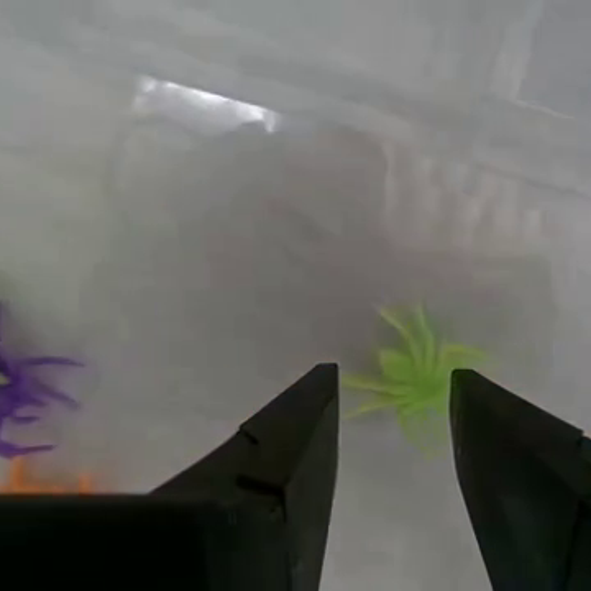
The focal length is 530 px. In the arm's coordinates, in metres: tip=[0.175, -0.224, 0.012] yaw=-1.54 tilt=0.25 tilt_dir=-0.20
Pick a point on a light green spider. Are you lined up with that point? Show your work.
Light green spider: at (411, 371)
Where the gripper would land: (399, 381)
Gap right in the picture ≈ 0.003 m
Gap up in the picture ≈ 0.002 m
Picture right, in the arm's axes = (cos(yaw), sin(yaw)) = (cos(-1.54), sin(-1.54)) = (0.031, -1.000)
Picture up, in the arm's axes = (-sin(yaw), cos(yaw)) = (1.000, 0.031)
Move = gap right × picture right + gap up × picture up = 0.003 × (0.031, -1.000) + 0.002 × (1.000, 0.031) = (0.002, -0.003) m
New position = tip + move = (0.175, -0.224) + (0.002, -0.003) = (0.177, -0.227) m
Distance to move = √(0.002² + (-0.003)²) = 0.004 m
Lined up (within 0.02 m)? 0.004 < 0.02, so yes
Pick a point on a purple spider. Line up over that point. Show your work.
Purple spider: at (2, 391)
Where the gripper would land: (399, 381)
Gap right in the picture ≈ -0.081 m
Gap up in the picture ≈ -0.002 m
Picture right, in the arm's axes = (cos(yaw), sin(yaw)) = (cos(-1.54), sin(-1.54)) = (0.031, -1.000)
Picture up, in the arm's axes = (-sin(yaw), cos(yaw)) = (1.000, 0.031)
Move = gap right × picture right + gap up × picture up = -0.081 × (0.031, -1.000) + (-0.002) × (1.000, 0.031) = (-0.005, 0.081) m
New position = tip + move = (0.175, -0.224) + (-0.005, 0.081) = (0.170, -0.143) m
Distance to move = √((-0.005)² + 0.081²) = 0.081 m
Lined up before moving (within 0.02 m)? 0.081 ≥ 0.02, so no
